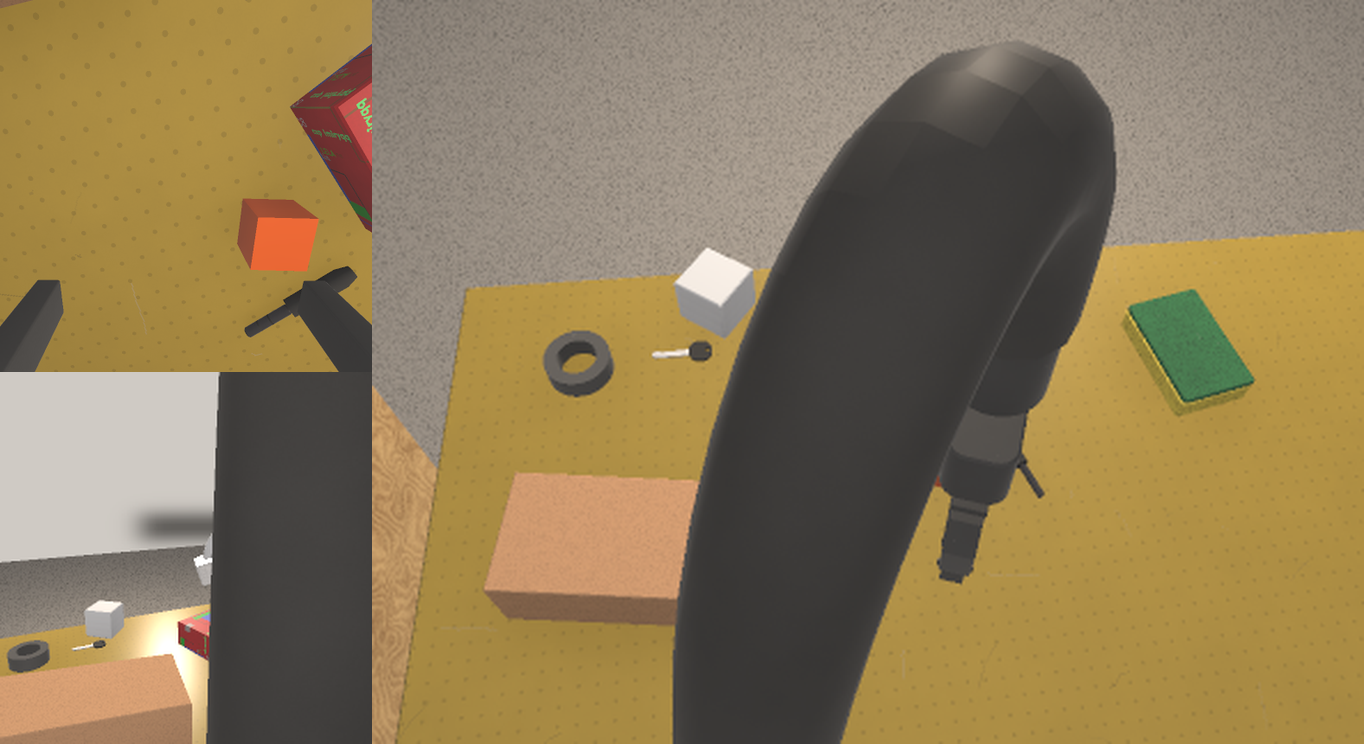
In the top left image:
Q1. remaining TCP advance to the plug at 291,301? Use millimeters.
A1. Approx. 37 millimeters.

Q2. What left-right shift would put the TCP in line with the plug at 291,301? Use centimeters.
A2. 6.7 centimeters to the right.

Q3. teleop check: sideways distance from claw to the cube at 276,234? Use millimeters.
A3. 44 millimeters to the right.

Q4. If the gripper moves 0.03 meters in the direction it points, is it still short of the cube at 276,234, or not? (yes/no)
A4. No.

